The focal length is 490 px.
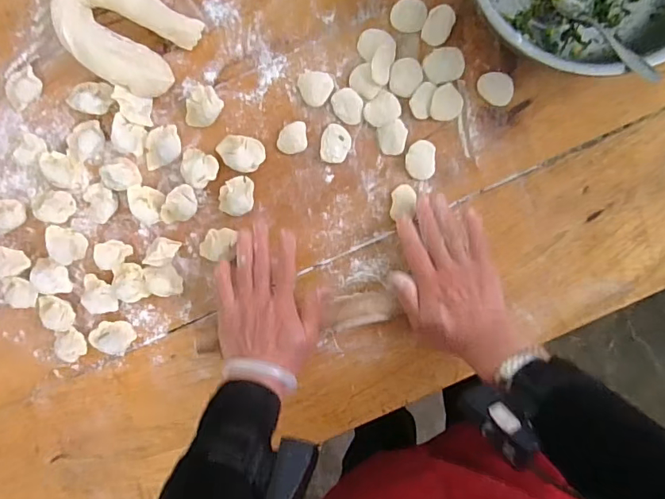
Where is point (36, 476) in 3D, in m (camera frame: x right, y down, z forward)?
(-0.339, 0.259, 0.559)

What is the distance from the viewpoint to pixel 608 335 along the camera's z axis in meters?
1.197

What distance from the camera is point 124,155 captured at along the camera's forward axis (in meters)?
0.524

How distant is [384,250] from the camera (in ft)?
1.750

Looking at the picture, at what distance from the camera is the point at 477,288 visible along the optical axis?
482mm

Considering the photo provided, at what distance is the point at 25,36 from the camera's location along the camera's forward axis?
0.528 meters

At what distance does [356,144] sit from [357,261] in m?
0.125

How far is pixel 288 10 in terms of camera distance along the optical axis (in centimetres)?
51.4

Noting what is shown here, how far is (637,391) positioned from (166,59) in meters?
1.257

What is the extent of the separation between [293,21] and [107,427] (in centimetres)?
49.1

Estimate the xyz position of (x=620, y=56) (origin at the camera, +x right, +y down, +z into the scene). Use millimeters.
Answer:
(252, -169, 428)

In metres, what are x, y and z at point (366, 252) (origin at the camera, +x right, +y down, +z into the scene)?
(0.037, 0.003, 0.534)

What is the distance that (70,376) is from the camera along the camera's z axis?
550 millimetres

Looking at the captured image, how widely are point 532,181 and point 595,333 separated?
862mm

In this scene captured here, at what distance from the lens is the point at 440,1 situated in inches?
20.02

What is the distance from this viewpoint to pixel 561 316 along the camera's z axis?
20.96 inches

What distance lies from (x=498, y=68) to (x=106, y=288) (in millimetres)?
479

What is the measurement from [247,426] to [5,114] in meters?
0.426
